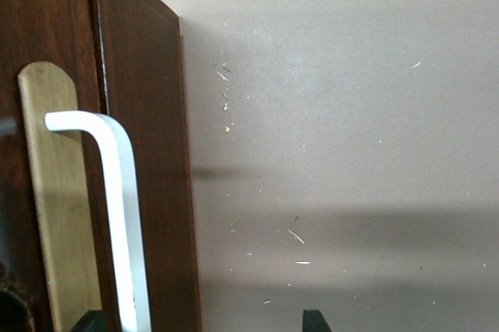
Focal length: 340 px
With respect to the drawer near 41,243, the fingertips show up on the right side of the frame.
With the camera unmoved, the horizontal direction the brass-coloured metal plate near 58,243 must move in to be centred is right.
Increasing the gripper's distance from the handle near 124,243 requires a lateral move to the right.
